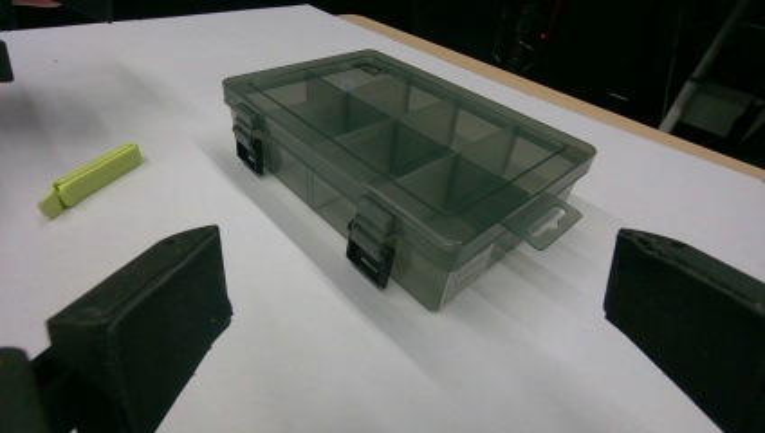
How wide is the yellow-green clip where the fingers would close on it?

approximately 1.6 cm

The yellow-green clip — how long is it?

approximately 6.3 cm

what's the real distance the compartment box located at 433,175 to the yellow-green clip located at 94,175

approximately 19.6 cm

